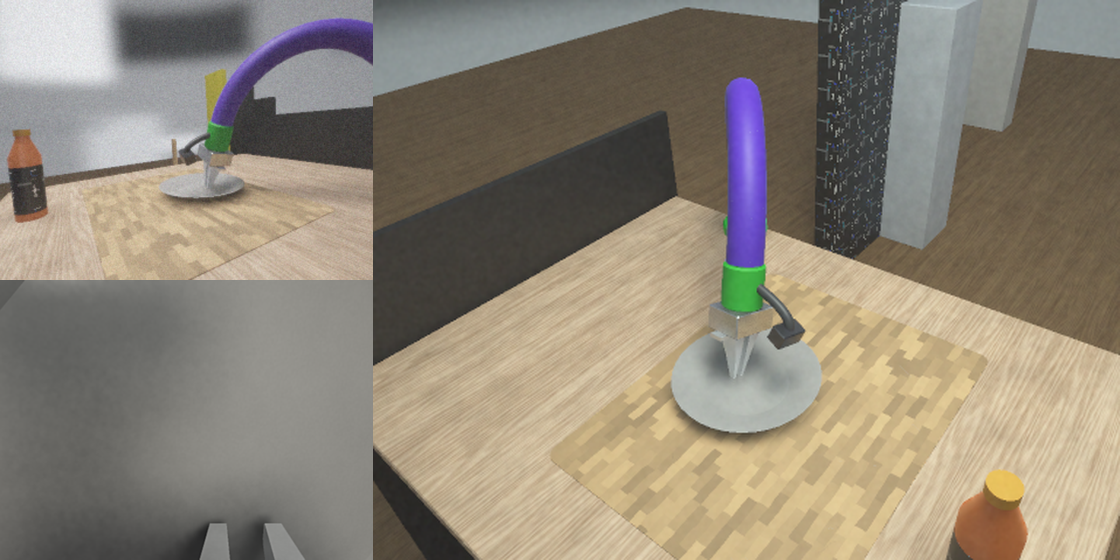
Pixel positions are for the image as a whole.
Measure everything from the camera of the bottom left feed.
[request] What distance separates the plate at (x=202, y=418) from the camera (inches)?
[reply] It's roughly 3.6 in from the lens.
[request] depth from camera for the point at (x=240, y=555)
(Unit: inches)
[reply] 4.2 in, roughly.
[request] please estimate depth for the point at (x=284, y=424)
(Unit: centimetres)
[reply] It's about 9.8 cm away.
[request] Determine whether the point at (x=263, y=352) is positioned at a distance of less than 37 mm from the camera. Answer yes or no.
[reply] no
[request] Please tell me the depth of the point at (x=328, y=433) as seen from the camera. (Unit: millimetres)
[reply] The depth is 102 mm.
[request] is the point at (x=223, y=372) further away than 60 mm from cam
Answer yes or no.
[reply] yes
